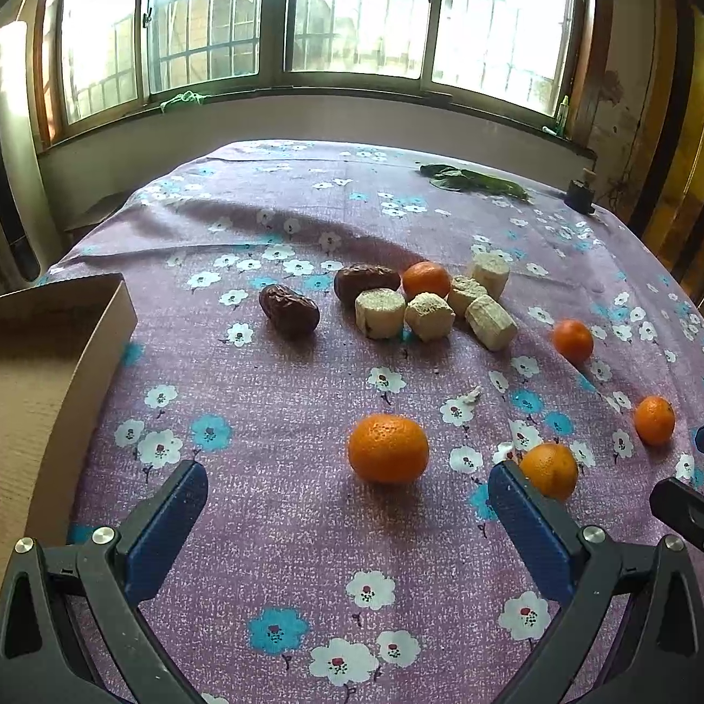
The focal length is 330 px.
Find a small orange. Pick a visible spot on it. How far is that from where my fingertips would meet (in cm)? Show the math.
Where the fingertips would meet: pixel (348, 452), depth ≈ 13.1 cm
Small orange: pixel (387, 448), depth ≈ 13.1 cm
Forward = object depth - fingertip depth = 13.1 - 13.1 = 0.0 cm
Right of the fingertips ≈ 1.6 cm
Down from the fingertips ≈ -0.1 cm
Straight-line distance = √(forward² + right² + down²) = √(0.0² + 1.6² + (-0.1)²) = 1.6 cm
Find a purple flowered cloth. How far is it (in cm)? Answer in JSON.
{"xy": [309, 585], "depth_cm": 11.8}
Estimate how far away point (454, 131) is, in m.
0.995
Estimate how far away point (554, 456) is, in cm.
13.5
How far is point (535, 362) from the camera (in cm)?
20.8
